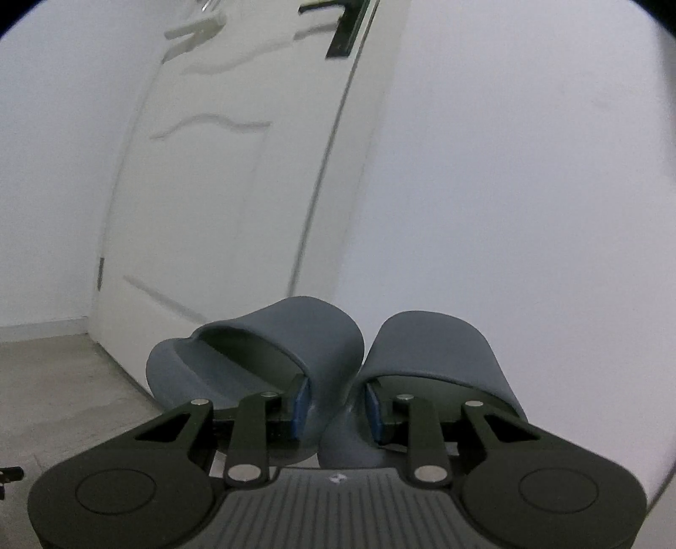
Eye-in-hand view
Q1. dist the white door @ column 220, row 190 to the point at column 307, row 276? Reply in plain English.
A1. Straight-line distance, the white door @ column 220, row 190 to the point at column 307, row 276: 300mm.

Q2. dist the point at column 234, row 211 to the point at column 218, row 58? Reply in plain English.
A2. Straight-line distance, the point at column 234, row 211 to the point at column 218, row 58: 497mm.

Q3. dist the point at column 518, row 239 to the point at column 498, row 501? Reply in plain English.
A3. Straight-line distance, the point at column 518, row 239 to the point at column 498, row 501: 487mm.

Q4. dist the point at column 400, row 247 to the point at column 529, row 247? Reply in plain English.
A4. Straight-line distance, the point at column 400, row 247 to the point at column 529, row 247: 217mm.

Q5. What's the z-distance of the white door @ column 220, row 190 from the camera? Answer in a sentence.
A5. The camera depth at the white door @ column 220, row 190 is 637mm.

Q6. Could you check which is nearer to the camera, the point at column 218, row 58 or the point at column 400, row 247? Answer in a sentence.
A6. Of the point at column 218, row 58 and the point at column 400, row 247, the camera is closer to the point at column 400, row 247.

Q7. Depth estimate for the point at column 234, row 211, please. Answer in a sentence.
A7. Along the camera's viewing axis, the point at column 234, row 211 is 622mm out.

